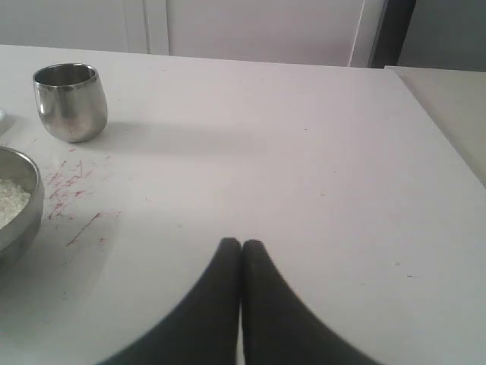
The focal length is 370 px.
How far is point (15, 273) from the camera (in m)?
0.29
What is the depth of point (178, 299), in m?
0.28
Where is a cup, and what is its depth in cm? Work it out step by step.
Pixel: (71, 101)
Edge pixels: (64, 63), (78, 142)
Span in the image = sqrt((78 - 64)^2 + (142 - 63)^2) = 80 px
Real span: about 9.9 cm
Distance from the camera = focal length * real span / span in the image = 370 * 9.9 / 80 = 45.8 cm
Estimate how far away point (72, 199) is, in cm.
36.5
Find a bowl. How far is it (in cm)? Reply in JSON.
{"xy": [18, 201], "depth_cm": 30.0}
